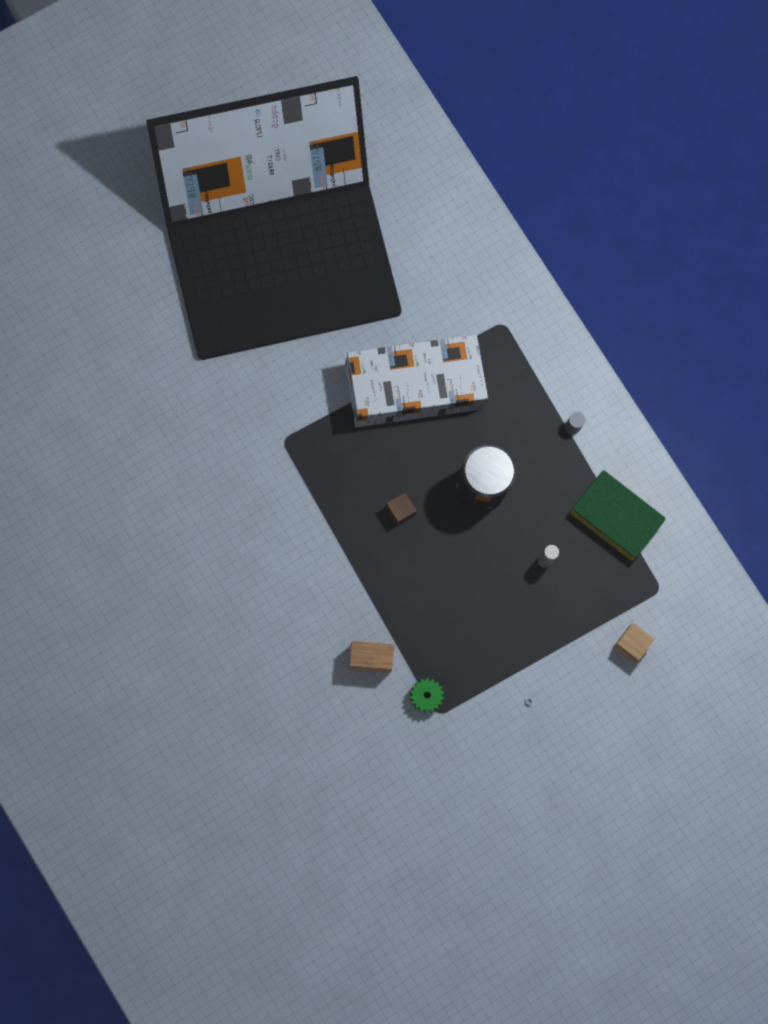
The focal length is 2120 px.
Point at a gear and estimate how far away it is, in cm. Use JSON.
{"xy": [420, 698], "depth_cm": 292.5}
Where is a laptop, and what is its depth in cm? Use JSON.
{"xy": [273, 218], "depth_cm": 305.8}
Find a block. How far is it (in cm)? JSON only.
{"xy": [633, 643], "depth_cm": 294.7}
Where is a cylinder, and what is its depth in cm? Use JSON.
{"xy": [548, 556], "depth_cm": 293.1}
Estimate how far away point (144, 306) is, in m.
3.03
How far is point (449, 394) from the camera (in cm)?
297.1
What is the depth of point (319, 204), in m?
3.07
